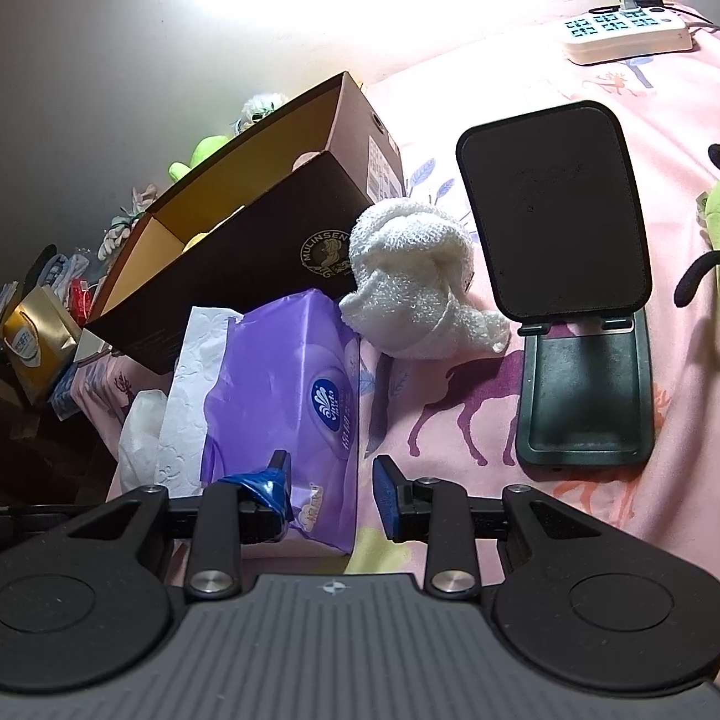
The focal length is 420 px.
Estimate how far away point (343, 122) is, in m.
0.272
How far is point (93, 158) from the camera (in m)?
0.813
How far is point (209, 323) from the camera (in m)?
0.271
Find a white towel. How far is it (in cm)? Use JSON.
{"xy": [411, 256], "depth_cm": 20.4}
